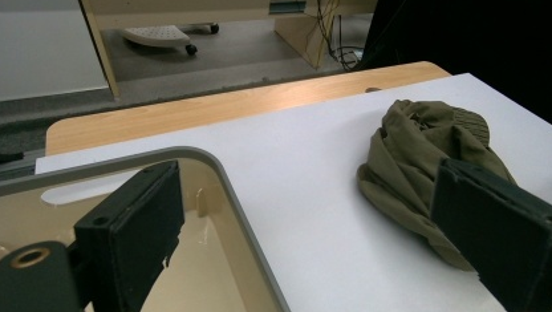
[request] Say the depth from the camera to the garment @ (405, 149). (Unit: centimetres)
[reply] 31.3 centimetres
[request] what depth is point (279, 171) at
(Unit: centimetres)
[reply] 36.8 centimetres
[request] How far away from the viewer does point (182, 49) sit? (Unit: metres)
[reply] 1.776 metres
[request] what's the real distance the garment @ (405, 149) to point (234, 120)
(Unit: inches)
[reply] 9.3 inches
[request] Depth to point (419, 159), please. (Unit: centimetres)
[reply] 30.0 centimetres
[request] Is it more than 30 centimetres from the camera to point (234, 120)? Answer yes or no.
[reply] yes
